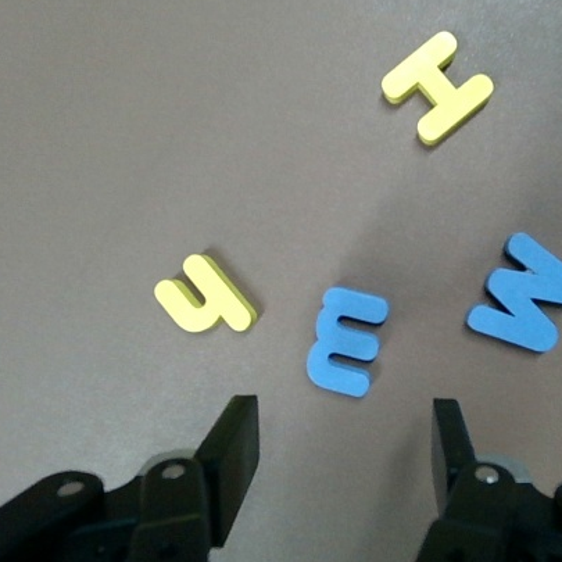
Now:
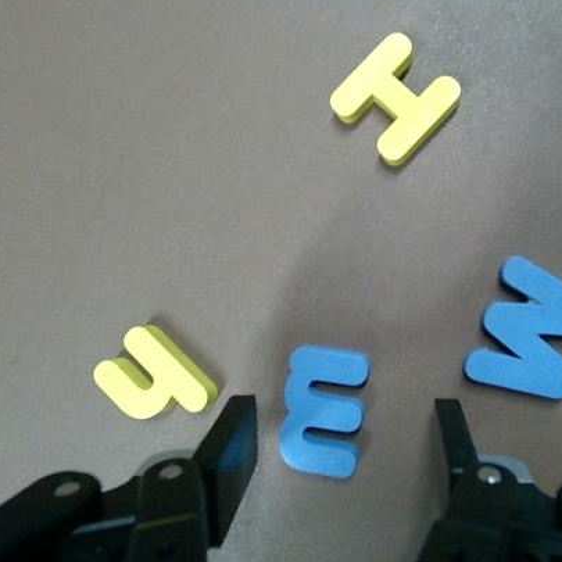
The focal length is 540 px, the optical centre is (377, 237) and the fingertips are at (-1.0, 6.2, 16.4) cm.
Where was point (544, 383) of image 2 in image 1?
[530, 338]
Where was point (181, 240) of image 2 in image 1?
[237, 186]
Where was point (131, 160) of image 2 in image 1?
[198, 111]
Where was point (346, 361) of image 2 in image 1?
[370, 302]
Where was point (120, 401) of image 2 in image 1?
[175, 315]
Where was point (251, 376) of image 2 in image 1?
[287, 307]
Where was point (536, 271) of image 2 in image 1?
[535, 246]
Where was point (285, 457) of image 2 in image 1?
[310, 375]
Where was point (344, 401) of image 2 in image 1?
[364, 335]
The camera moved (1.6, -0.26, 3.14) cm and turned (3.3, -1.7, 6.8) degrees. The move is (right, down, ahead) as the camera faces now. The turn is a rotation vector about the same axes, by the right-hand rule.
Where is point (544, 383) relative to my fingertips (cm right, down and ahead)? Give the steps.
Same point in image 1: (530, 338)
Lens distortion: small
With the camera's turn undone = (530, 338) rotated by (-3.3, 1.7, -6.8) degrees = (562, 351)
Shift in y = 351 - 383 = -32 px
Pixels from centre = 351 - 237 = 114 px
Depth = (focal length × move down - pixels from centre × move ahead) / shift = (540 × (-0.26) - 114 × 3.14) / (-32) = (-140.4 - 357.96) / (-32) = -498.36 / (-32) = 15.6 cm
Right of the camera = (x - centre x) × depth / focal length = (544 - 377) × 15.6 / 540 = 4.8 cm
Down from the camera = (y - centre y) × depth / focal length = (383 - 237) × 15.6 / 540 = 4.2 cm
From the fingertips = (right, down, depth) - fingertips = (4.8, 4.2, 15.6) - (-1.0, 6.2, 16.4) = (5.8, -2.0, -0.8) cm
Is that point where the fingertips would close? no
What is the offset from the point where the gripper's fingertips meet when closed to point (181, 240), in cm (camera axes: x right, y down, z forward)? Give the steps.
Same point in image 1: (237, 186)
Lens distortion: small
With the camera's turn undone = (237, 186) rotated by (-3.3, 1.7, -6.8) degrees = (251, 233)
Shift in x = 251 - 181 = 70 px
Pixels from centre = 251 - 377 = -126 px
Depth = (focal length × move right - pixels from centre × move ahead) / shift = (540 × 1.6 - (-126) × 3.14) / 70 = (864 - (-395.64)) / 70 = 1259.64 / 70 = 18.0 cm
Right of the camera = (x - centre x) × depth / focal length = (181 - 377) × 18.0 / 540 = -6.5 cm
Down from the camera = (y - centre y) × depth / focal length = (240 - 237) × 18.0 / 540 = 0.1 cm
From the fingertips = (right, down, depth) - fingertips = (-6.5, 0.1, 18.0) - (-1.0, 6.2, 16.4) = (-5.5, -6.1, 1.6) cm
Is that point where the fingertips would close? no
